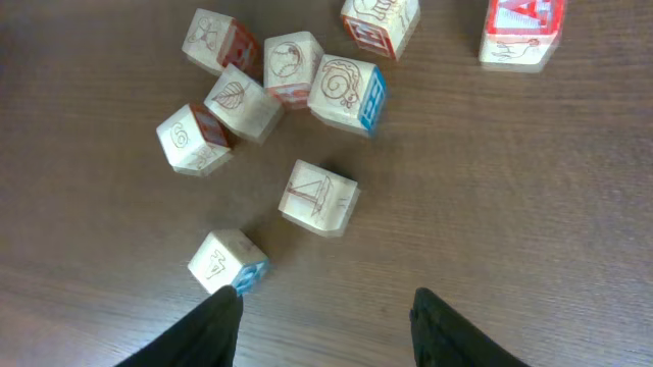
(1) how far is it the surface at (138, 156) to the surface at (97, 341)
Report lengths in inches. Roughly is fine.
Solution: 6 inches
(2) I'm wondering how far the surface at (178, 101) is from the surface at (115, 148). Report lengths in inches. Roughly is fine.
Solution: 3 inches
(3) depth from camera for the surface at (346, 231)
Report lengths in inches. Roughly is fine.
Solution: 8 inches
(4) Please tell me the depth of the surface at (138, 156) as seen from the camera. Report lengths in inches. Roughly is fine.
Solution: 10 inches
